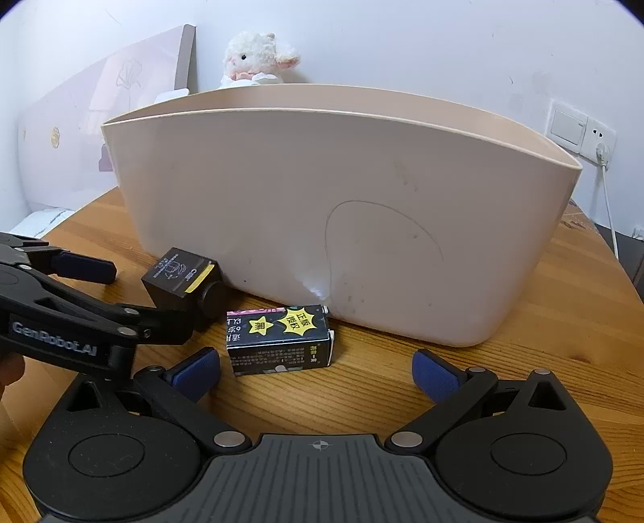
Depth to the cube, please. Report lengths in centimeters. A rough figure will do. 16 centimeters
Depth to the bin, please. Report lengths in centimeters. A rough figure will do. 12 centimeters
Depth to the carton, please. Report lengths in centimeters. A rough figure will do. 14 centimeters
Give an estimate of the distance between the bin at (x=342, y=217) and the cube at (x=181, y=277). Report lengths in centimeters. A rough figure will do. 10 centimeters
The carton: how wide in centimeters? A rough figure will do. 3 centimeters
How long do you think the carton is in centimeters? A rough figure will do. 5 centimeters
